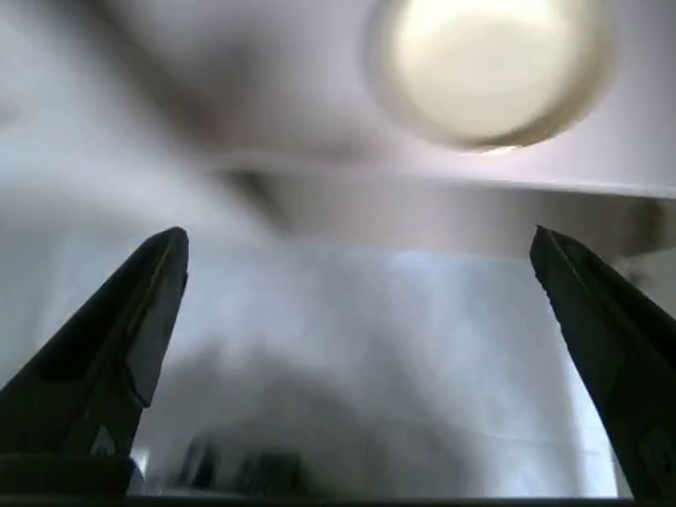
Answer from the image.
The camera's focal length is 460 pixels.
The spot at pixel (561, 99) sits 13 inches from the camera.
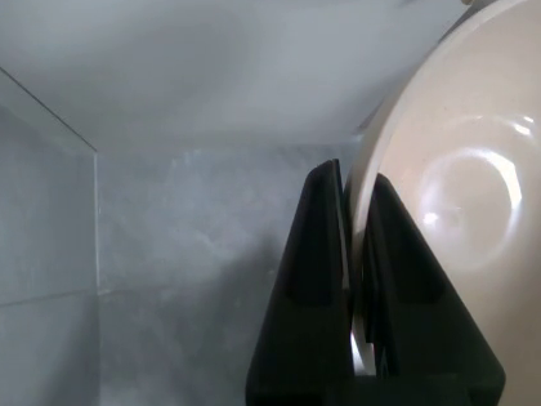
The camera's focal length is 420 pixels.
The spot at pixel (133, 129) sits 23 inches from the camera.
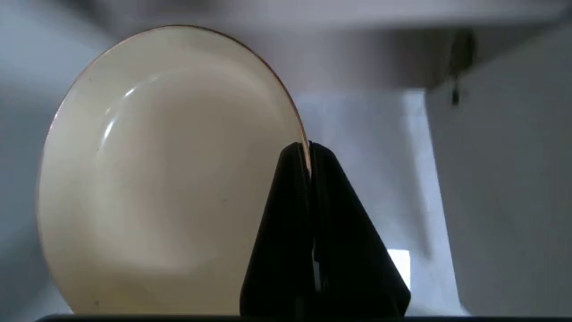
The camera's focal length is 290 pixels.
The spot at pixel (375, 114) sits 26 inches from the camera.
